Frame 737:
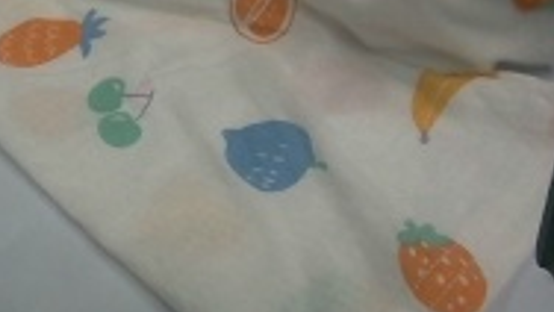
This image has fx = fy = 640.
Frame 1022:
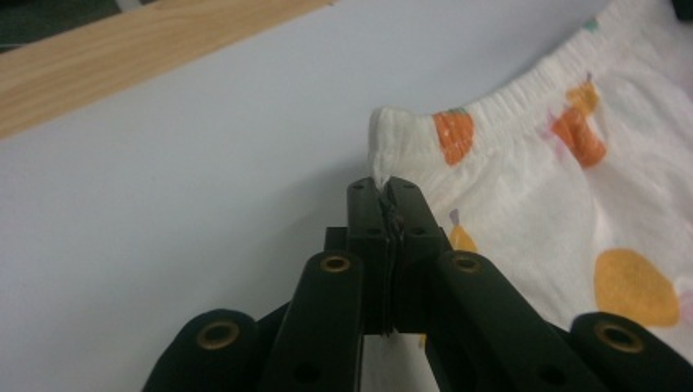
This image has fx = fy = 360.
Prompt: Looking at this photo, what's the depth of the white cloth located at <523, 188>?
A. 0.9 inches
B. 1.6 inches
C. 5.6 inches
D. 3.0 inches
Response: C. 5.6 inches

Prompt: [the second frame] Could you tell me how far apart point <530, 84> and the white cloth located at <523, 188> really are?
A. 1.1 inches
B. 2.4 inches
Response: B. 2.4 inches

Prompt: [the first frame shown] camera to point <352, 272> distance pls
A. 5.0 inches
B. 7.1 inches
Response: B. 7.1 inches

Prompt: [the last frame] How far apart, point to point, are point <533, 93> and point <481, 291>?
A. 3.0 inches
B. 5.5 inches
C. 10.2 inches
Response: B. 5.5 inches

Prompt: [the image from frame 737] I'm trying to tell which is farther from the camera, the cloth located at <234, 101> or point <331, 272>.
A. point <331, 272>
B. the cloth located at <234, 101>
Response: B. the cloth located at <234, 101>

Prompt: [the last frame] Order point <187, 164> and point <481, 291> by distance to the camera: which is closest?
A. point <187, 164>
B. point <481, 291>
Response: B. point <481, 291>

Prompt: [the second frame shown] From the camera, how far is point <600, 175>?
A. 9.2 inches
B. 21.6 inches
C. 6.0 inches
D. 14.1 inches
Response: C. 6.0 inches

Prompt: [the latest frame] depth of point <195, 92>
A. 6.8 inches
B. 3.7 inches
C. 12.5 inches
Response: A. 6.8 inches

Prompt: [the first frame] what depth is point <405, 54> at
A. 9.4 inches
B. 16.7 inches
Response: A. 9.4 inches

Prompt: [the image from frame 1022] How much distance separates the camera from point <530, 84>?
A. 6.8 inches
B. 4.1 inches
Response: A. 6.8 inches

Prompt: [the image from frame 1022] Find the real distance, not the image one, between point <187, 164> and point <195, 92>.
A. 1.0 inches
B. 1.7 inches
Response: B. 1.7 inches

